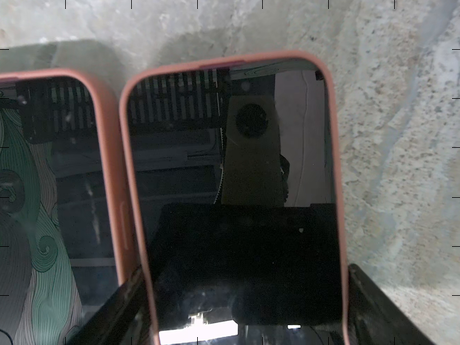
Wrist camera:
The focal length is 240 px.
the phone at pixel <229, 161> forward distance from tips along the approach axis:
9 millimetres
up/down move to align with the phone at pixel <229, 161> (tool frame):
45 millimetres up
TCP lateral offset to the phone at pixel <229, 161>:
5 millimetres left
